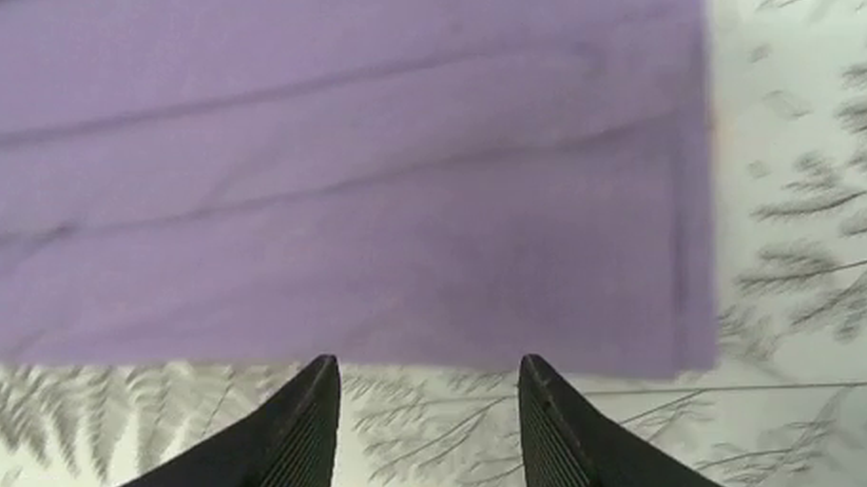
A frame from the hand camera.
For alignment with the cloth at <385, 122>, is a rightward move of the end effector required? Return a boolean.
False
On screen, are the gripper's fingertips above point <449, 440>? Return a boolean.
True.
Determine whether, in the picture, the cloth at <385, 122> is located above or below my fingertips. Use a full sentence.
In the picture, the cloth at <385, 122> is above the fingertips.
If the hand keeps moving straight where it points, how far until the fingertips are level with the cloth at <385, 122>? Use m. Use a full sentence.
Counting only the direction the gripper points, the cloth at <385, 122> is ahead of the jaw tips by 0.092m.
